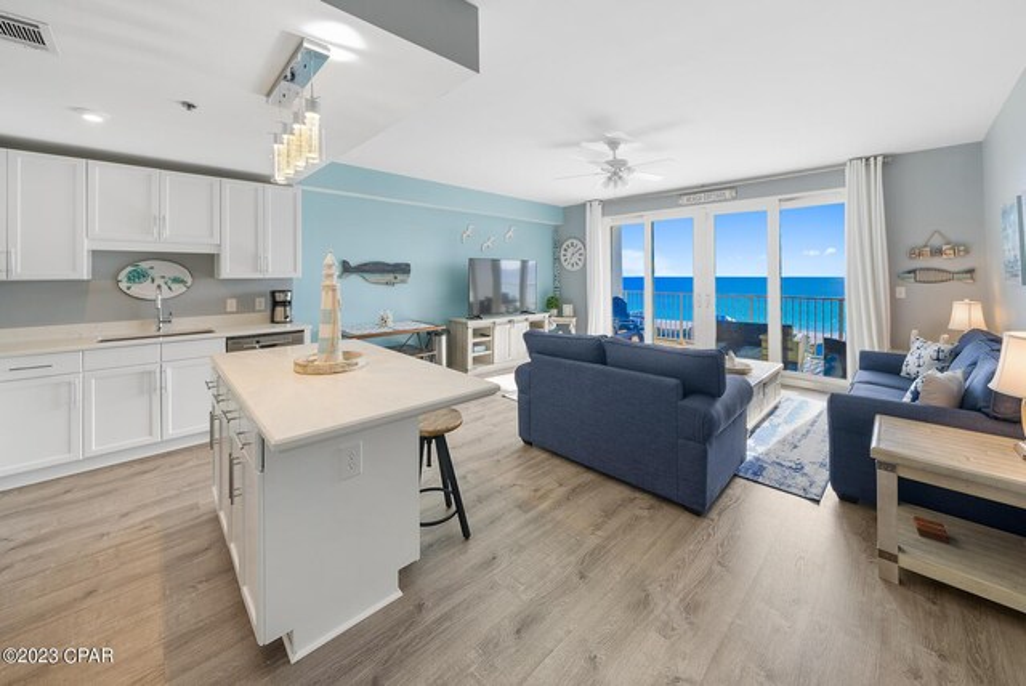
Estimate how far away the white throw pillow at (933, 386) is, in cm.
218.6
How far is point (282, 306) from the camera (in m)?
4.012
